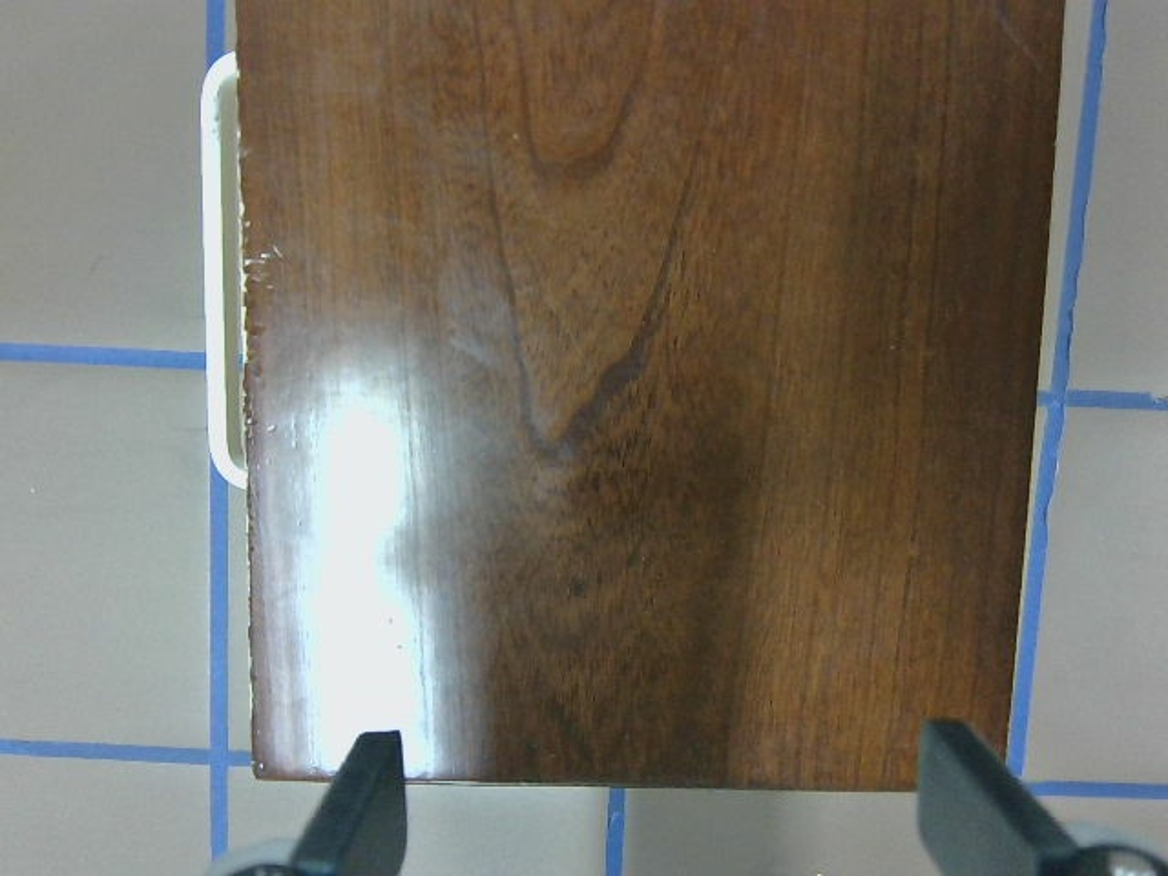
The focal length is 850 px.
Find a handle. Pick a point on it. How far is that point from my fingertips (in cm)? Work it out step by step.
Where the fingertips would meet: at (654, 744), depth ≈ 16.0 cm
Handle: at (221, 77), depth ≈ 32.0 cm
Ahead = object depth - fingertip depth = 32.0 - 16.0 = 16.0 cm
Right of the fingertips ≈ -15.2 cm
Down from the fingertips ≈ -19.6 cm
Straight-line distance = √(ahead² + right² + down²) = √(16.0² + (-15.2)² + (-19.6)²) = 29.5 cm
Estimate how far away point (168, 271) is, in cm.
48.4
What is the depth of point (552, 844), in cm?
52.0
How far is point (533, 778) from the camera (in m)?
0.296
